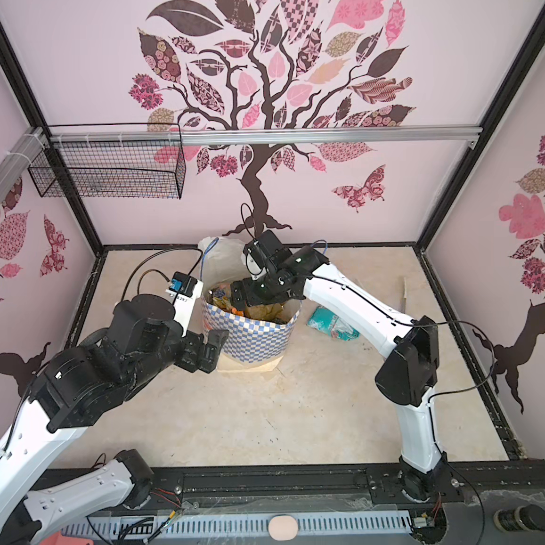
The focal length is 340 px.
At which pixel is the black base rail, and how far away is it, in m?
(459, 510), 0.740 m
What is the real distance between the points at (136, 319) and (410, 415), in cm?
48.2
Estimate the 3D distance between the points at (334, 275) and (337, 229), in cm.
69.4
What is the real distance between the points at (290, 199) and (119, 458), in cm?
87.9
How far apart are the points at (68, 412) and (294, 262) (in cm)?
40.8
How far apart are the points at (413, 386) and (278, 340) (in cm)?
32.6
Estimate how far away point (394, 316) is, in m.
0.54
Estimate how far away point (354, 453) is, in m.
0.81
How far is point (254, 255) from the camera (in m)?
0.69
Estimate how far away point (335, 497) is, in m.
0.75
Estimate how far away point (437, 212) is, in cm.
114.0
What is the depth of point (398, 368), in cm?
50.6
